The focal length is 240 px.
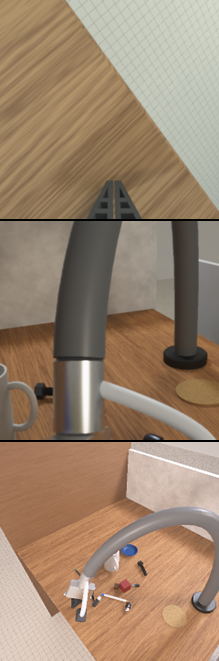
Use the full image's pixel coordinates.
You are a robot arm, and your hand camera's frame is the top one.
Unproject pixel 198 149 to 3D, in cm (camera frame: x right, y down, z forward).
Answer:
(51.0, 23.3, 137.2)

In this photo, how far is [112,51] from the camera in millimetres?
973

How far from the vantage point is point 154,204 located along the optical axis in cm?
16.0

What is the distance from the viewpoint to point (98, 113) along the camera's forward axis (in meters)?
0.122

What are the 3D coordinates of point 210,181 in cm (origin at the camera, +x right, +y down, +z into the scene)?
(64.2, 45.3, 151.0)

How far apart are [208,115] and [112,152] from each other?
4.295ft

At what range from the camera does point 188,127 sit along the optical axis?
4.221 feet

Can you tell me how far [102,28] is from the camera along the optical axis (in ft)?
3.045

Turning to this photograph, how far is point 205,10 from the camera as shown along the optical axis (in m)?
1.106

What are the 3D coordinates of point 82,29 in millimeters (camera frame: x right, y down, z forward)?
(-12, -36, 106)

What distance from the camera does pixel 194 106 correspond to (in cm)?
125.8

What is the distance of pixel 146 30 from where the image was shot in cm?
100.9

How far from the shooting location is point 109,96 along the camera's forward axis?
4.78 inches
